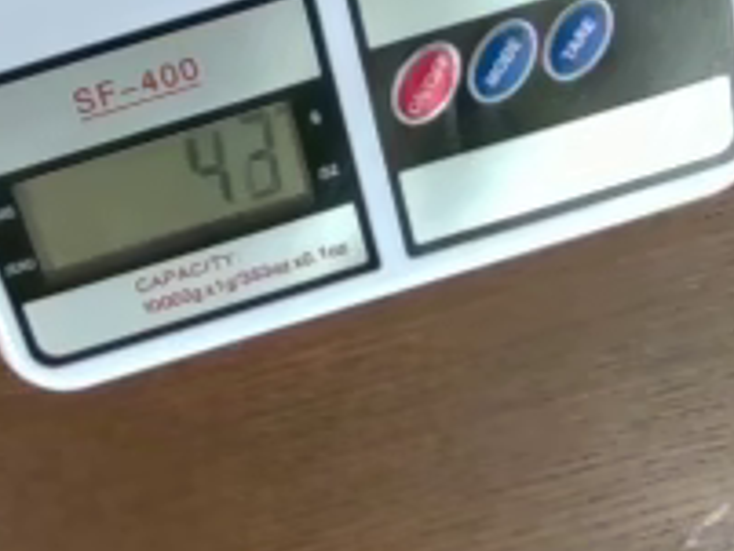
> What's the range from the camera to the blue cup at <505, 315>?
I can't tell, because I don't see any blue cup.
> Where in the image do you see a white scale, and how far from the camera (in cm)?
<275, 41>, 21.0 cm
